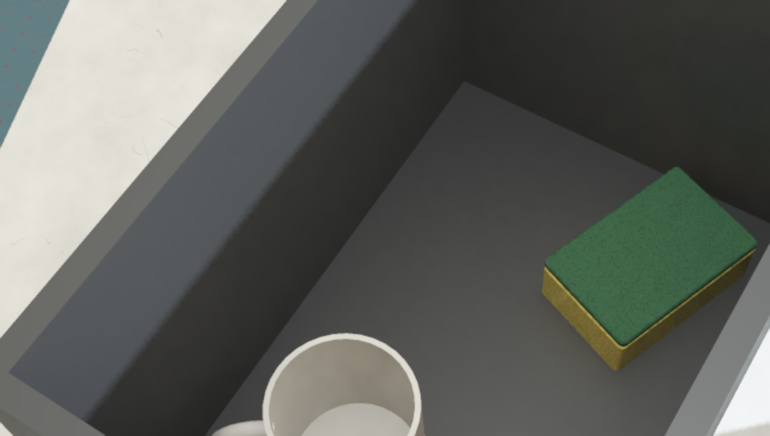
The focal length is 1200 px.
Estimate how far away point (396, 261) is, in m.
0.740
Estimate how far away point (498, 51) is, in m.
0.756
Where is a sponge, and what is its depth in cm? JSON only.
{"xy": [646, 267], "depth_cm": 68.2}
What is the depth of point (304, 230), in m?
0.682
